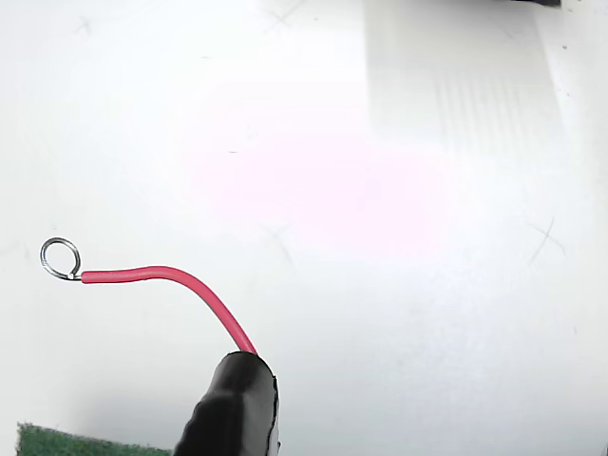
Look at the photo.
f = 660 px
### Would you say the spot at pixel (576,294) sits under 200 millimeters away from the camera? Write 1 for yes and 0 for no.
0

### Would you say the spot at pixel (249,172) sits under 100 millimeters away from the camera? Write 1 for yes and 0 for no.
0

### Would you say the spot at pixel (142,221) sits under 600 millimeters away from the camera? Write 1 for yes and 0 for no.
1

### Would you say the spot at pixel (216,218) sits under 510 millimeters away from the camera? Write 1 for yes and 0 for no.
1

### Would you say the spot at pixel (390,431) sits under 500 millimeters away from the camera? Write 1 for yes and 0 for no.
1

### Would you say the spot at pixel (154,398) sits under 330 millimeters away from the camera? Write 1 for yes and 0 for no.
1

